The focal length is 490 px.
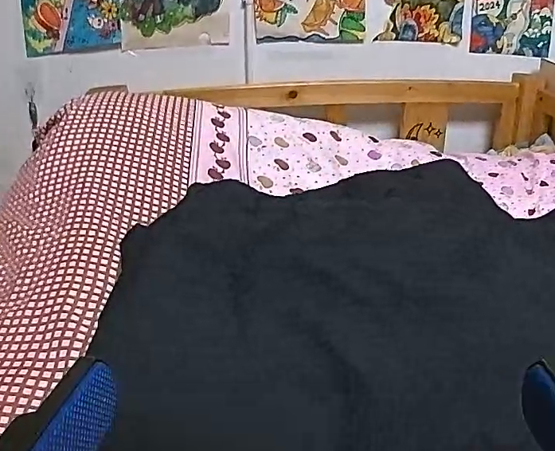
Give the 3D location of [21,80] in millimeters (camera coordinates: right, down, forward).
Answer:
(-651, -359, 1088)

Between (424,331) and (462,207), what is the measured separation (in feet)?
0.52

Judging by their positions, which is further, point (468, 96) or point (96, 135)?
point (468, 96)

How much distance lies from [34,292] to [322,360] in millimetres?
284

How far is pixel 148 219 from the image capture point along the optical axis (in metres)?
0.49

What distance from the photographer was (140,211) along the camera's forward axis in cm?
49.7

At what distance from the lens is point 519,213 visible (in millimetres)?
627

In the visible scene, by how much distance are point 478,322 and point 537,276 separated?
71mm

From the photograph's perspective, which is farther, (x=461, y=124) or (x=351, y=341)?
(x=461, y=124)

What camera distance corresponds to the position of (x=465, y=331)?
0.824 ft

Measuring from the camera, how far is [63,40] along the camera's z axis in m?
1.05

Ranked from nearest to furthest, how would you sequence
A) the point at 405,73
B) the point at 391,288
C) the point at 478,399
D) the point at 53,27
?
the point at 478,399 < the point at 391,288 < the point at 53,27 < the point at 405,73

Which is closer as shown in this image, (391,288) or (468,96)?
(391,288)

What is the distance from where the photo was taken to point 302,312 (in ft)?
0.88

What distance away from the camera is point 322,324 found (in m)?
0.26

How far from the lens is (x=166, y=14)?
105.4cm

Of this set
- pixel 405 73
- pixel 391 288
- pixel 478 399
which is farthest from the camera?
pixel 405 73

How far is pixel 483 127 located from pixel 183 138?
936 millimetres

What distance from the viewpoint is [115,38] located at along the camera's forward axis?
106.9 centimetres

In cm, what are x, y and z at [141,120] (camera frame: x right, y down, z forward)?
(-17.8, -13.4, 61.4)

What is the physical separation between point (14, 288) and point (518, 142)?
1.22 meters

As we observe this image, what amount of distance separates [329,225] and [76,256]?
0.24 m

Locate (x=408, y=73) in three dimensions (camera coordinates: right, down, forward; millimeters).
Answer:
(326, -385, 1177)
